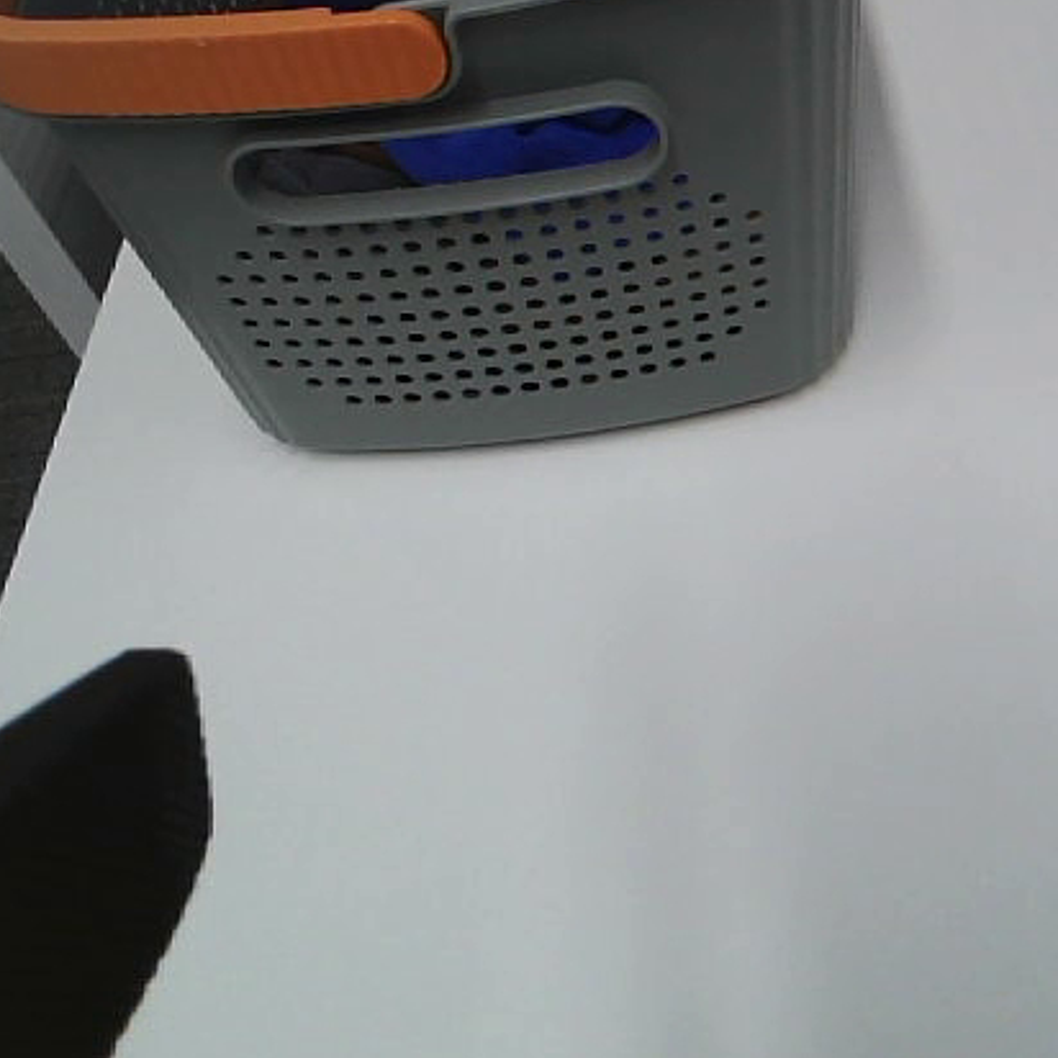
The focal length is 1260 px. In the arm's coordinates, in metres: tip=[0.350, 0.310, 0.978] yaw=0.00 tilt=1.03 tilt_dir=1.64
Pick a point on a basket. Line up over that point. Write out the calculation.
Basket: at (555, 304)
Where the gripper would land: below the image
Gap right in the image ~ -0.062 m
Gap up in the image ~ 0.221 m
Image right, in the arm's axes = (cos(yaw), sin(yaw)) = (cos(0.00), sin(0.00)) = (1.000, 0.000)
Image up, in the arm's axes = (-sin(yaw), cos(yaw)) = (0.000, 1.000)
Move = gap right * image right + gap up * image up = -0.062 * (1.000, 0.000) + 0.221 * (0.000, 1.000) = (-0.062, 0.221) m
Target = tip + move = (0.350, 0.310) + (-0.062, 0.221) = (0.288, 0.531) m
Length of the move = sqrt((-0.062)**2 + 0.221**2) = 0.230 m
Lined up before moving (within 0.02 m)? 0.230 >= 0.02, so no
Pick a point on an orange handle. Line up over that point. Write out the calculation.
Orange handle: at (170, 60)
Where the gripper would land: below the image
Gap right in the image ~ -0.137 m
Gap up in the image ~ 0.210 m
Image right, in the arm's axes = (cos(yaw), sin(yaw)) = (cos(0.00), sin(0.00)) = (1.000, 0.000)
Image up, in the arm's axes = (-sin(yaw), cos(yaw)) = (0.000, 1.000)
Move = gap right * image right + gap up * image up = -0.137 * (1.000, 0.000) + 0.210 * (0.000, 1.000) = (-0.137, 0.210) m
Target = tip + move = (0.350, 0.310) + (-0.137, 0.210) = (0.213, 0.520) m
Length of the move = sqrt((-0.137)**2 + 0.210**2) = 0.251 m
Lined up before moving (within 0.02 m)? 0.251 >= 0.02, so no
